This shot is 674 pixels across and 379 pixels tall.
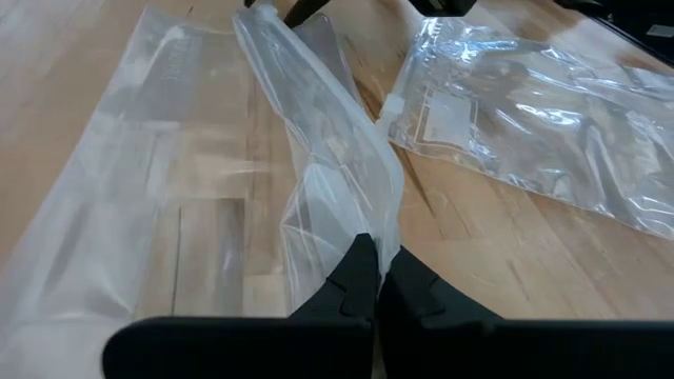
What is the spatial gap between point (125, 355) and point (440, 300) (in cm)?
5.0

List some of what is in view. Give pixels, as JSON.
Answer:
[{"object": "clear bag", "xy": [315, 190]}]

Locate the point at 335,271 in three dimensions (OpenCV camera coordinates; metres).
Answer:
(-0.001, 0.018, 0.078)

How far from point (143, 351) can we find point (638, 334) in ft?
0.165

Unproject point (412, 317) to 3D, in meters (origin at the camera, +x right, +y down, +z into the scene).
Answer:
(0.013, 0.023, 0.062)

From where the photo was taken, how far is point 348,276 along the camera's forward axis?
0.074 meters

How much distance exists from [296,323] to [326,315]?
0.025m

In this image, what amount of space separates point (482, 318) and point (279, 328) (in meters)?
0.038

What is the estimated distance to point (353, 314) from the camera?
0.194 ft

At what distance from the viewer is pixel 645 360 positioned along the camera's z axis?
36 mm

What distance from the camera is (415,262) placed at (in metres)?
0.082

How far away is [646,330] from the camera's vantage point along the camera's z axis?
35mm

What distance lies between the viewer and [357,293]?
67 millimetres

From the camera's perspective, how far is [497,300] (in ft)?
0.414

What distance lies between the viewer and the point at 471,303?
6.3 cm
